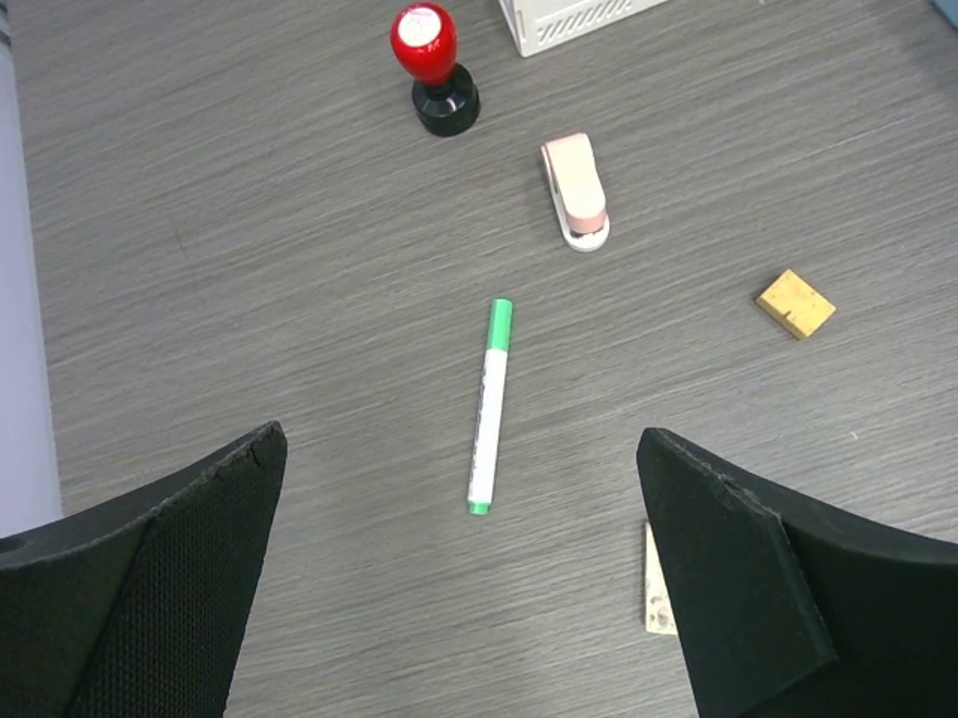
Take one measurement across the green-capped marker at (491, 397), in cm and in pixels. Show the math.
Physical size ~ 12.1 cm
Endpoints: (478, 514), (502, 300)
Size in the image = sqrt((502 - 478)**2 + (514 - 300)**2) = 215 px
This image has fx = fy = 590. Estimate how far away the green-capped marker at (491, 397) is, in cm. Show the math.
Distance from the camera = focal length * physical size / size in the image = 590 * 12.1 / 215 = 33.2 cm
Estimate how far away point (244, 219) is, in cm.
39.4
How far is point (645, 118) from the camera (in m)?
0.356
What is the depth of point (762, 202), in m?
0.334
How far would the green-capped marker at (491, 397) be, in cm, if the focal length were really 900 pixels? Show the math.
Distance from the camera = focal length * physical size / size in the image = 900 * 12.1 / 215 = 50.7 cm
